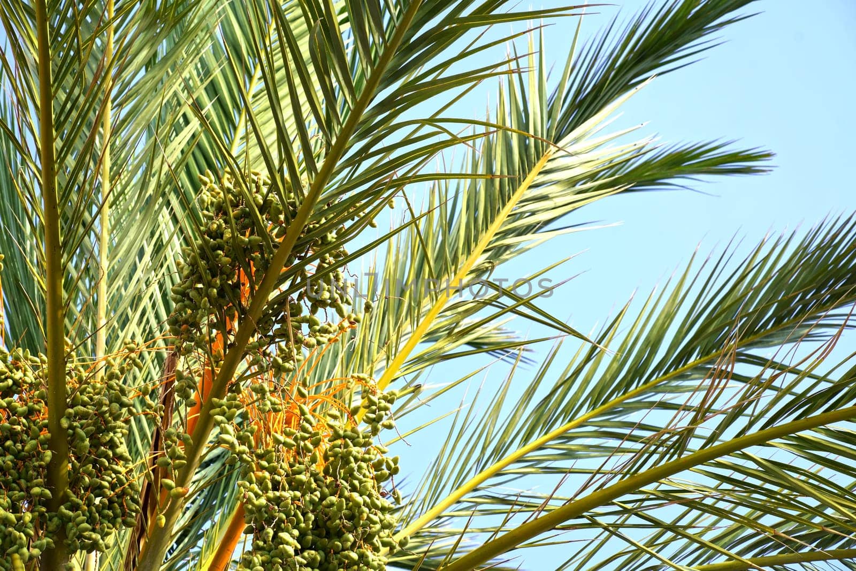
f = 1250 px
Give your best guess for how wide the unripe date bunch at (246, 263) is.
405 millimetres
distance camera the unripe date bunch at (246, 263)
2478 millimetres
